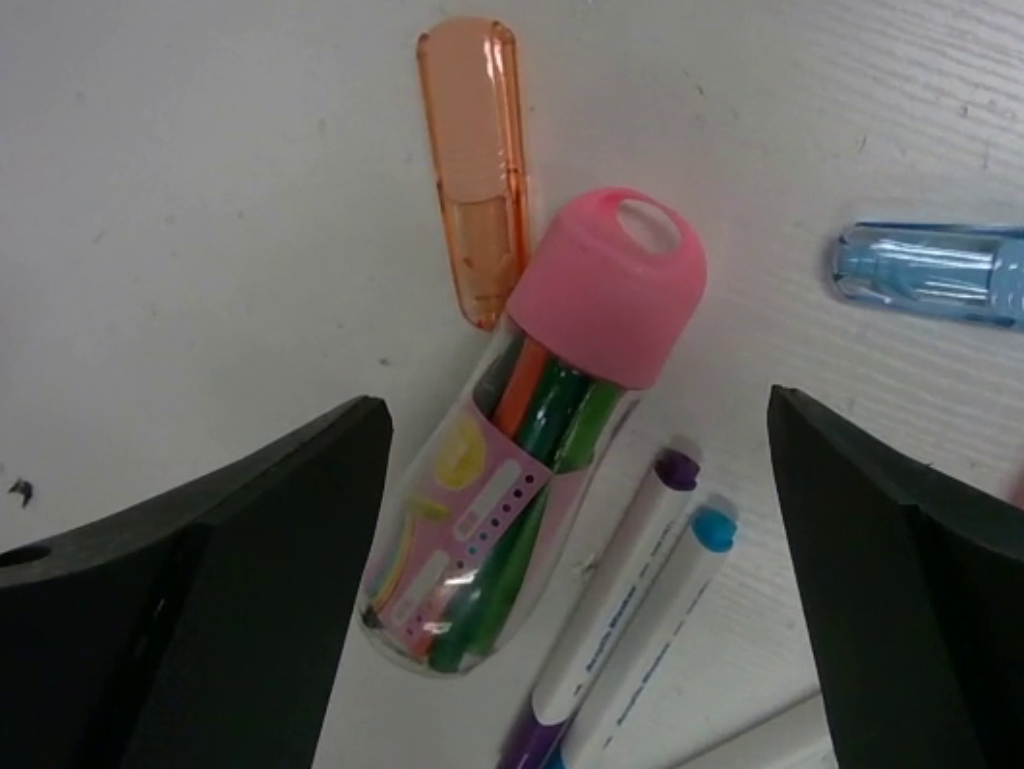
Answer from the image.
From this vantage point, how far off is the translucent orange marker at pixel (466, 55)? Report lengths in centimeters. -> ~20.3 cm
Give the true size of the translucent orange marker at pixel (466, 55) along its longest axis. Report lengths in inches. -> ~3.3 in
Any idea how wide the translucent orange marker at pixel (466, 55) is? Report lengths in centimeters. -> ~2.4 cm
